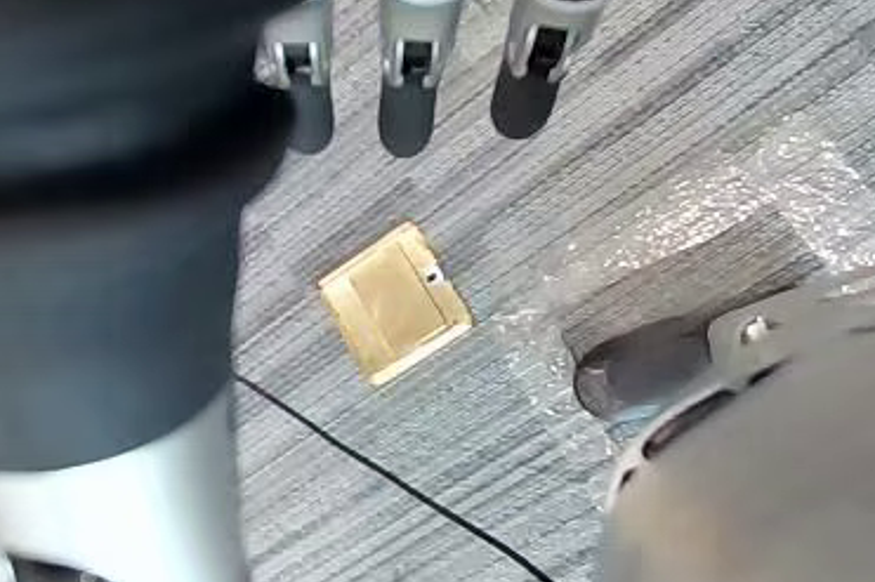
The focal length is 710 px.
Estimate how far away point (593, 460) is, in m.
0.591
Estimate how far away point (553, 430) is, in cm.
60.2
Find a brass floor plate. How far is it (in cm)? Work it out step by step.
Location: (397, 302)
Endpoints: (340, 336), (445, 273)
Span in the image = sqrt((445 - 340)^2 + (336 - 273)^2) = 122 px
Actual span: about 11.6 cm
Distance = focal length * actual span / span in the image = 710 * 11.6 / 122 = 67.5 cm
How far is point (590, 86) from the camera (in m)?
0.609
